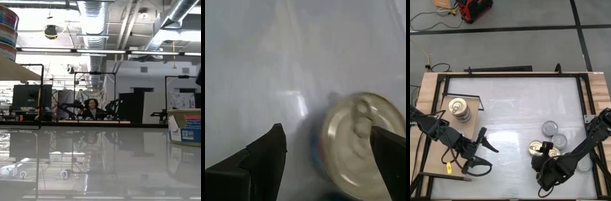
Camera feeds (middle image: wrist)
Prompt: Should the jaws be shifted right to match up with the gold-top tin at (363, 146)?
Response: yep

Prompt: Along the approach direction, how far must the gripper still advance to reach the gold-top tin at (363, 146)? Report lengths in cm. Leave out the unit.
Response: 2.5

